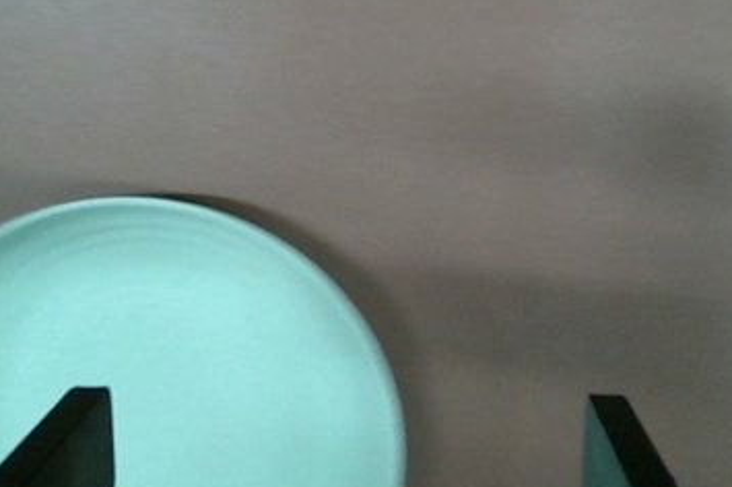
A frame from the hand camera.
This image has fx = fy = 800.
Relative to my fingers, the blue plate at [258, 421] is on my left.
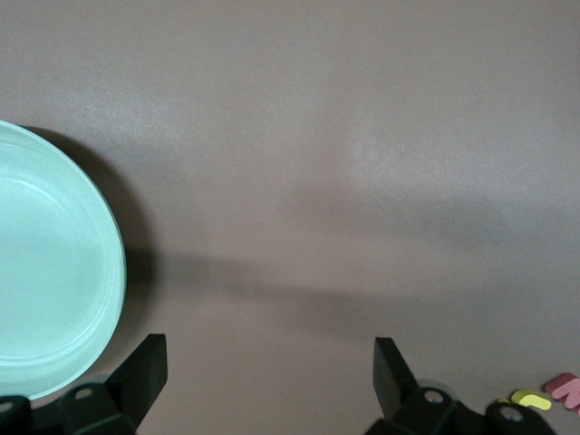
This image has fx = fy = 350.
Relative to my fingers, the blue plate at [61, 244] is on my left.
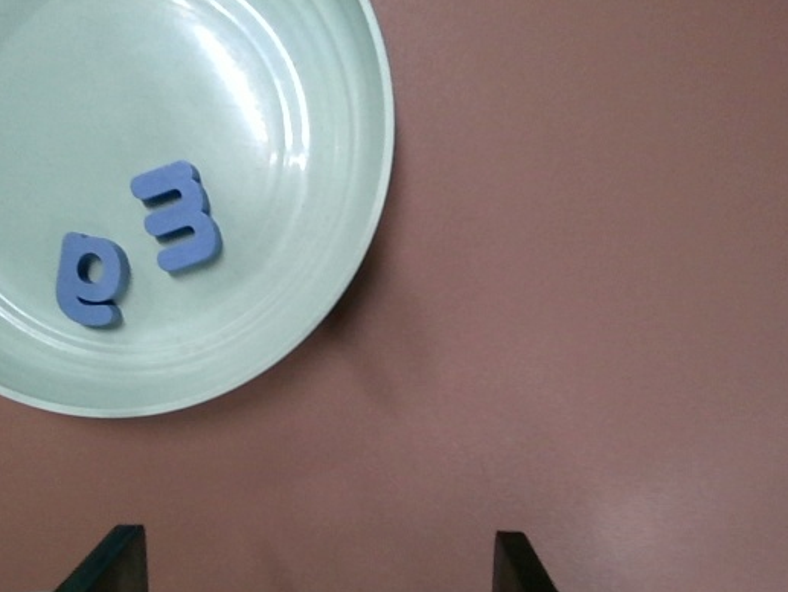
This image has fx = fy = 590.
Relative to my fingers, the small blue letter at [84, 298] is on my left.
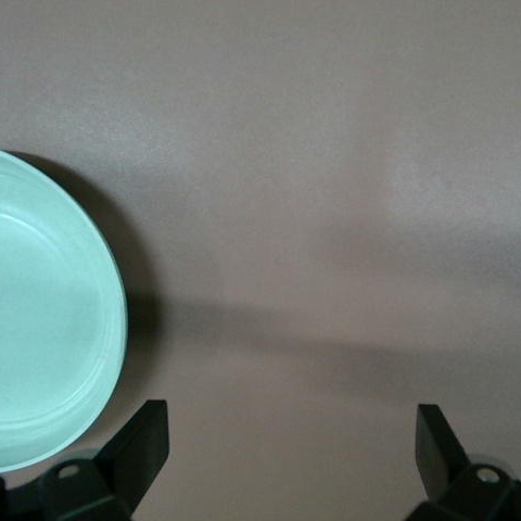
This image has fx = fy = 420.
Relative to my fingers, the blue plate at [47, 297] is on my left.
